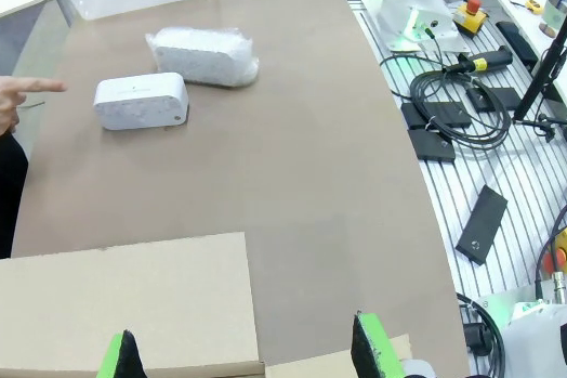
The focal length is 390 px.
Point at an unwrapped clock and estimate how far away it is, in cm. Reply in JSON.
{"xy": [143, 102], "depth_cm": 53.1}
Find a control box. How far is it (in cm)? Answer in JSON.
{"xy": [471, 18], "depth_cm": 77.5}
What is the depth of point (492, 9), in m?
1.892
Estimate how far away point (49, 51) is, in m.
2.242
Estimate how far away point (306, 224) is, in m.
0.490
